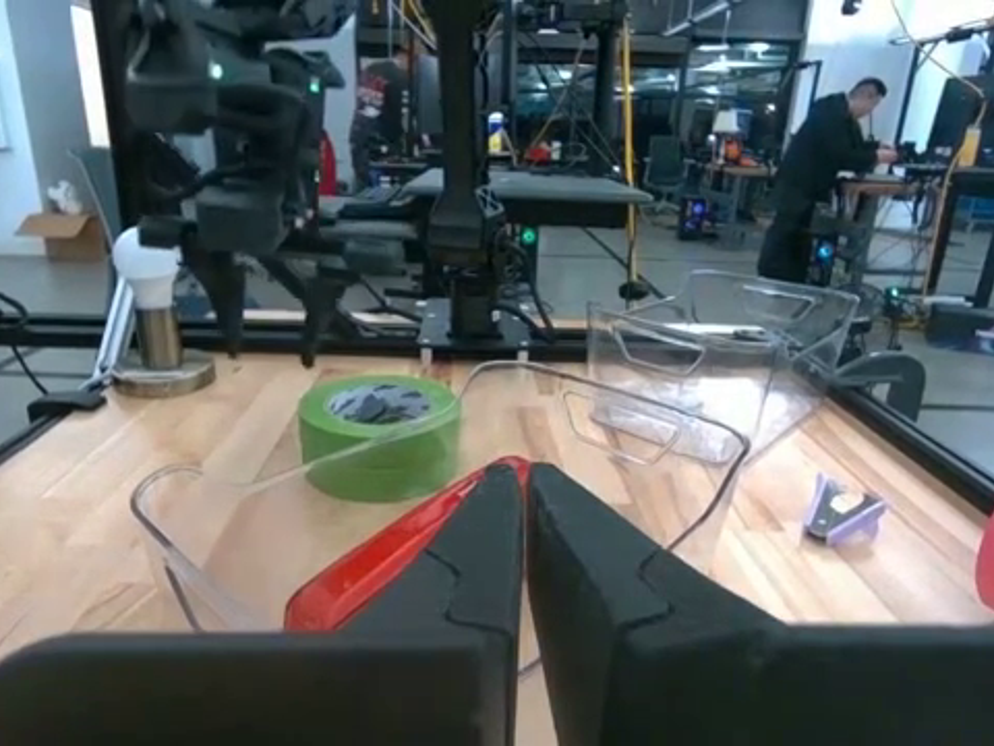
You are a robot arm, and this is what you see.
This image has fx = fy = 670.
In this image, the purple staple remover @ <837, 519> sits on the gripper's right.
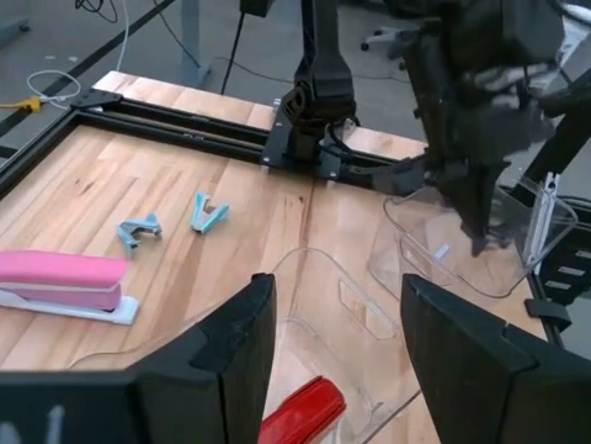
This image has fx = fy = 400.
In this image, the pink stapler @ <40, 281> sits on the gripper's left.
